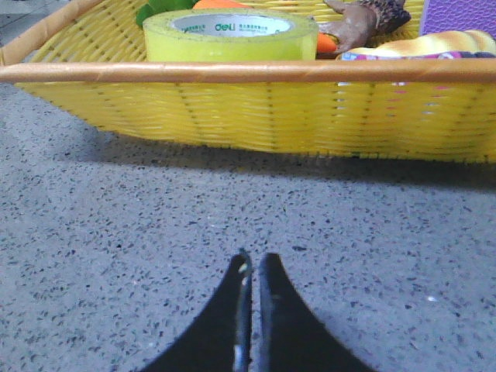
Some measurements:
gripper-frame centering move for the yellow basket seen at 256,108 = Right by 3 millimeters, up by 38 millimeters.
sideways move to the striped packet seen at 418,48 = Right by 107 millimeters.
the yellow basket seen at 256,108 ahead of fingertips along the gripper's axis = 88 millimeters.
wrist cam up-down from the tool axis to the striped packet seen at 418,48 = Up by 63 millimeters.
